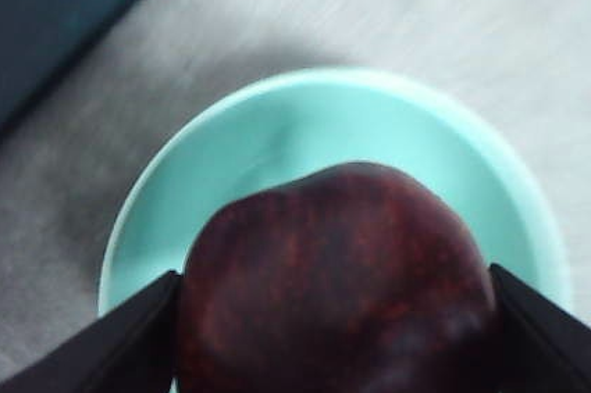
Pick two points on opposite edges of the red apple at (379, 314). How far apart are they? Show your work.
True size ≈ 5.2 cm
Opposite edges: (178, 314), (495, 314)
Apparent size = 495 - 178 = 317 px
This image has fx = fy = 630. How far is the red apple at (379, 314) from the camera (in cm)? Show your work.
Distance from the camera = focal length * true size / apparent size = 630 * 5.2 / 317 = 10.3 cm
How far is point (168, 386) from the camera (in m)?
0.112
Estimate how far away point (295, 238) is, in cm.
10.4
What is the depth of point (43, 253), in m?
0.210
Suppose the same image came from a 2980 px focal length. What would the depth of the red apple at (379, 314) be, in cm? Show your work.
Distance from the camera = focal length * true size / apparent size = 2980 * 5.2 / 317 = 48.9 cm
